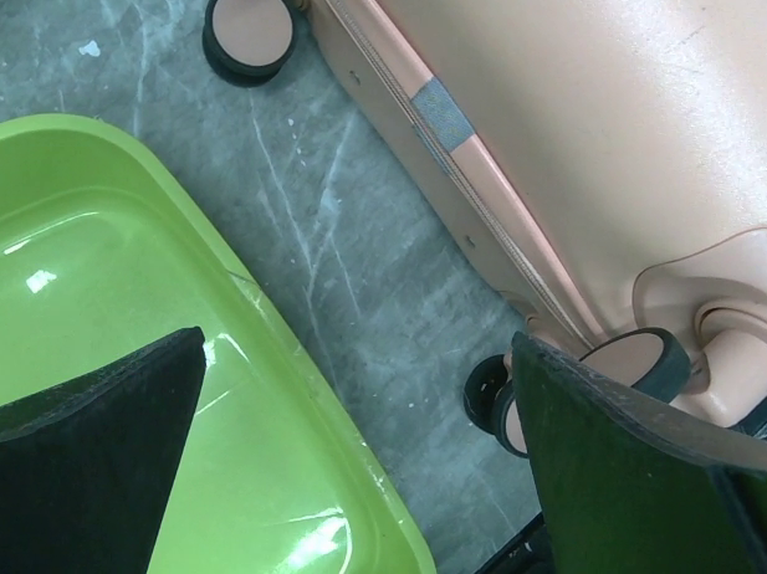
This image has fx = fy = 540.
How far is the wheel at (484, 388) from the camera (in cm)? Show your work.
Real size ≈ 4.7 cm
Edge pixels: (475, 424), (494, 356)
Apparent size = √((494 - 475)² + (424 - 356)²) = 71 px
Depth = focal length · real size / apparent size = 540 · 4.7 / 71 = 35.7 cm
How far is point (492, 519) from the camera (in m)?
0.368
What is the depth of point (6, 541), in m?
0.071
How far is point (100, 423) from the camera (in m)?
0.094
